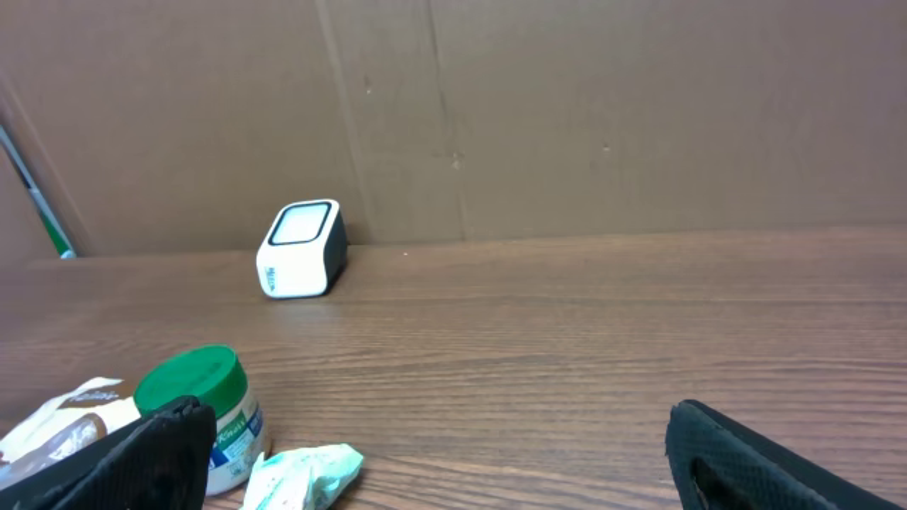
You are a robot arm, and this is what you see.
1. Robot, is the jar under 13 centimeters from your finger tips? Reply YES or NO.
NO
